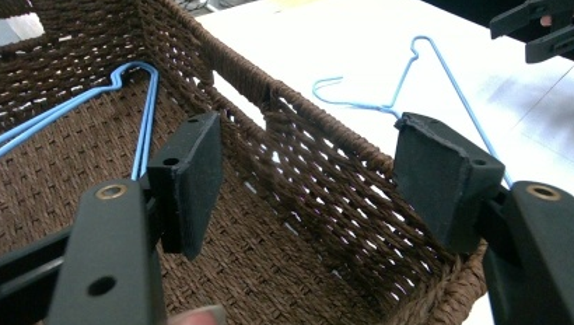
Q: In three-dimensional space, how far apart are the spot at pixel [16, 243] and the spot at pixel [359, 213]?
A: The distance from the spot at pixel [16, 243] to the spot at pixel [359, 213] is 24.8 cm.
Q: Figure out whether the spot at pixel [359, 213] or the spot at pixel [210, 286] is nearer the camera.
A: Comparing the spot at pixel [210, 286] with the spot at pixel [359, 213], the nearer to the camera is the spot at pixel [359, 213].
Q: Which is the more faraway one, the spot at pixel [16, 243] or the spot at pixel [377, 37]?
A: Comparing how far the spot at pixel [16, 243] and the spot at pixel [377, 37] are from the camera, the farther is the spot at pixel [377, 37].
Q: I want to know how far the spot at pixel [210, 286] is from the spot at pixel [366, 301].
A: The actual distance between the spot at pixel [210, 286] and the spot at pixel [366, 301] is close to 11.0 cm.
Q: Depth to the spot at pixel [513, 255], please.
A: Judging by eye, the spot at pixel [513, 255] is 6.8 cm from the camera.
